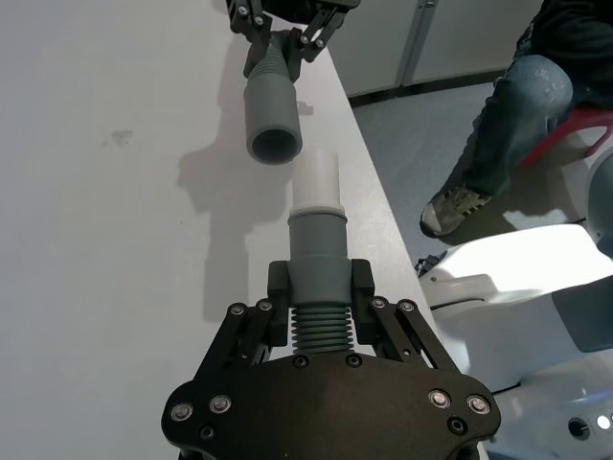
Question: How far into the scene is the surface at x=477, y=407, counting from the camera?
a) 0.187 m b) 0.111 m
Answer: b

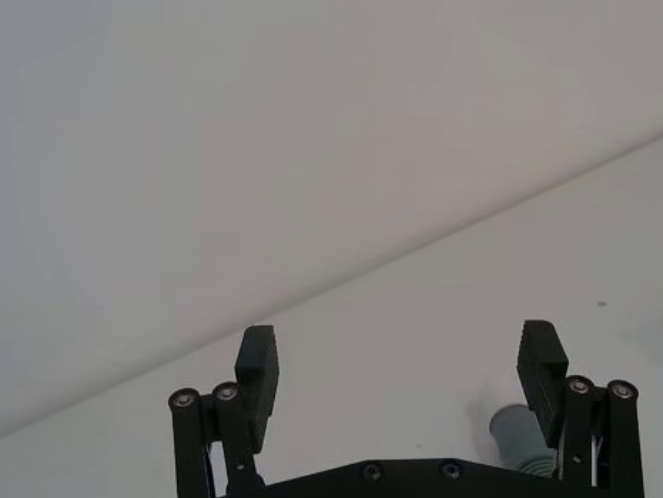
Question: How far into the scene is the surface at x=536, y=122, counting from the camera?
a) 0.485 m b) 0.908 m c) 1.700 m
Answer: a

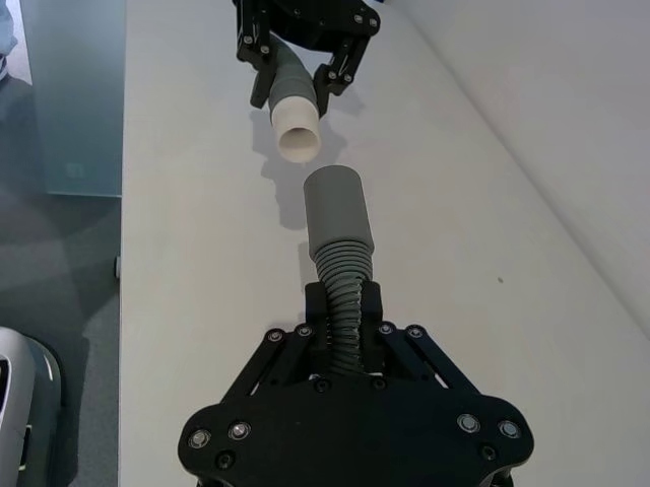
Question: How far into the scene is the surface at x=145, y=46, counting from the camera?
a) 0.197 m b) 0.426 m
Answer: b

